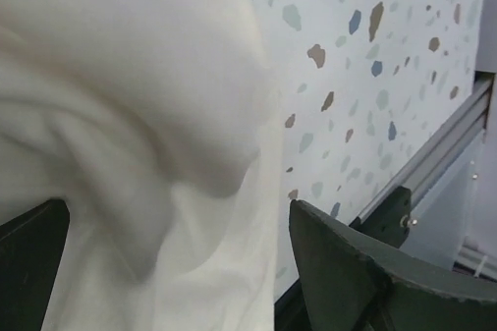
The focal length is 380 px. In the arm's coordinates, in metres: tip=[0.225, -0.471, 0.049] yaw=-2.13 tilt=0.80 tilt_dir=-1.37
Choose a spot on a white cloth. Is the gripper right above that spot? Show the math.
White cloth: pixel (124, 53)
Going straight down, the gripper lands at: (145, 186)
Offset right in the picture ≈ -0.009 m
Offset up in the picture ≈ 0.057 m
Picture right, in the arm's axes = (cos(yaw), sin(yaw)) = (cos(-2.13), sin(-2.13)) = (-0.531, -0.848)
Picture up, in the arm's axes = (-sin(yaw), cos(yaw)) = (0.848, -0.531)
Move = offset right × picture right + offset up × picture up = -0.009 × (-0.531, -0.848) + 0.057 × (0.848, -0.531) = (0.053, -0.023) m
Goal = tip + move = (0.225, -0.471) + (0.053, -0.023) = (0.278, -0.494) m
Distance to move = √(0.053² + (-0.023)²) = 0.058 m
Lined up (within 0.02 m)? 0.058 ≥ 0.02, so no
